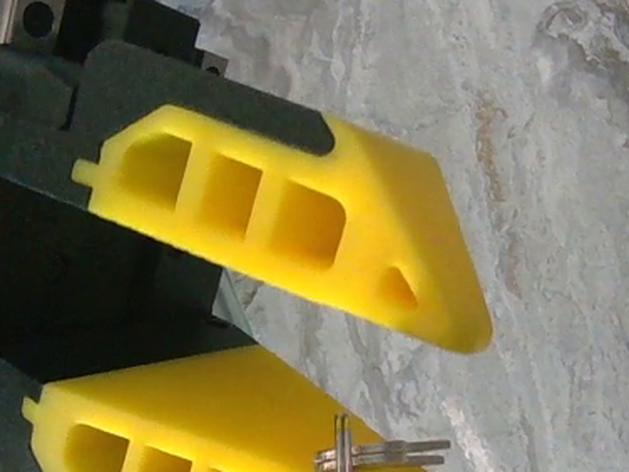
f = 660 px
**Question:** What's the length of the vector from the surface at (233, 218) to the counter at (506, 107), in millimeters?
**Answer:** 298 millimeters.

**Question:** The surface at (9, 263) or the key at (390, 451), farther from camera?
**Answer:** The surface at (9, 263).

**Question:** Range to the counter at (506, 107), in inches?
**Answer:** 14.3 inches.

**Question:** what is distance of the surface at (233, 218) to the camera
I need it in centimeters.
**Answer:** 9.9 centimeters.

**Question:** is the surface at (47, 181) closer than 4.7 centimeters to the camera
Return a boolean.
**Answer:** False

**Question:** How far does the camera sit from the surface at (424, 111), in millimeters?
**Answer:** 403 millimeters.

